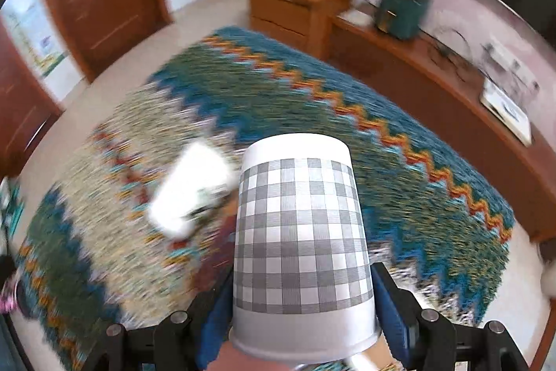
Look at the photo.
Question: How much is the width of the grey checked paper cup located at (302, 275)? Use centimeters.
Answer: The grey checked paper cup located at (302, 275): about 5.2 centimeters.

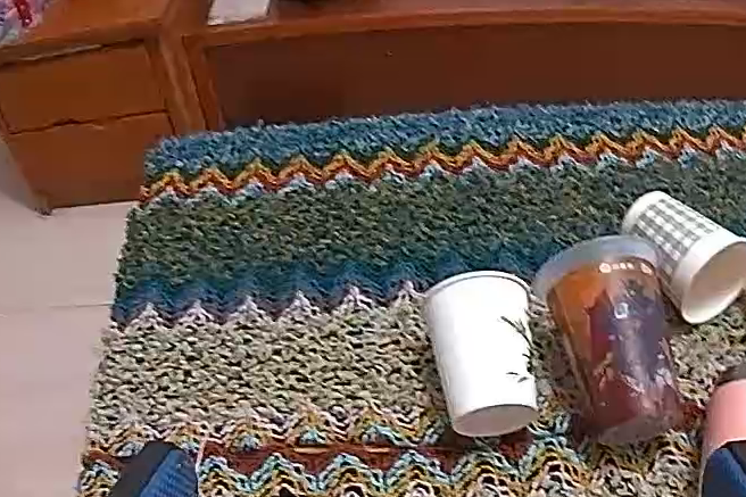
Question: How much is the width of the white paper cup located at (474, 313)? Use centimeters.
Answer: The white paper cup located at (474, 313): about 5.7 centimeters.

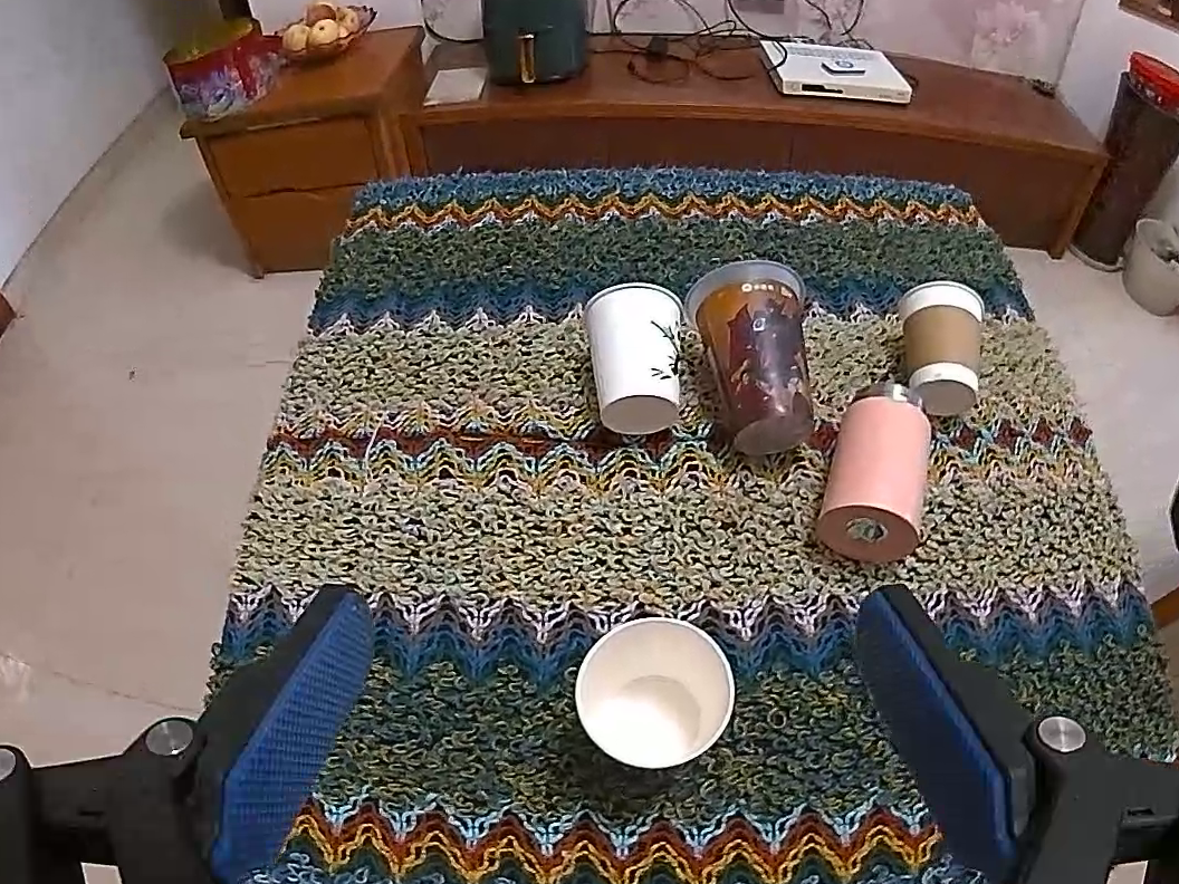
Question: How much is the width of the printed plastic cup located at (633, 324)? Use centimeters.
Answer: The printed plastic cup located at (633, 324): about 5.6 centimeters.

